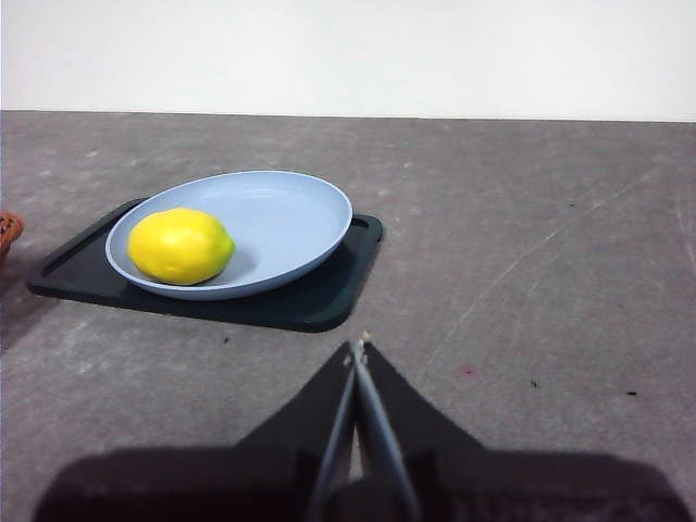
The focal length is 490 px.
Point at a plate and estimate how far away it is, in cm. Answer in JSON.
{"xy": [286, 220], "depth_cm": 44.6}
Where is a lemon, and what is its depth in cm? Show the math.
Location: (177, 245)
Edges: (181, 208), (181, 284)
Apparent size = 284 − 208 = 76 px
Actual size ≈ 5.6 cm
Distance from the camera = focal length × actual size ÷ apparent size = 490 × 5.6 ÷ 76 = 36.1 cm
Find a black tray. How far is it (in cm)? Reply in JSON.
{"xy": [315, 303], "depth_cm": 35.2}
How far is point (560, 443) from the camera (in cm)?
25.2
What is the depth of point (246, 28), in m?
0.72
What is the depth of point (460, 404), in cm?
27.6
